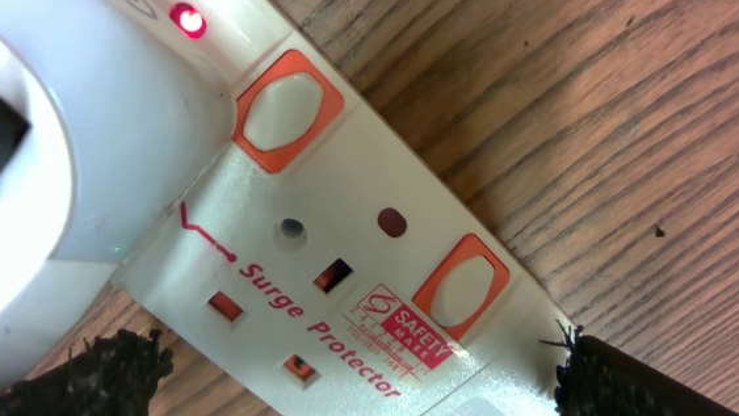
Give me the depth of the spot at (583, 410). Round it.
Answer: approximately 9 centimetres
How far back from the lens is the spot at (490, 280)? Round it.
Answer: approximately 10 centimetres
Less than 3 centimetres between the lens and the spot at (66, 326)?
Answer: no
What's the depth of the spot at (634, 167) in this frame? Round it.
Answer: approximately 11 centimetres
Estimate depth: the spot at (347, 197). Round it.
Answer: approximately 9 centimetres
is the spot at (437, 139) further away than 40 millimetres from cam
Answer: yes
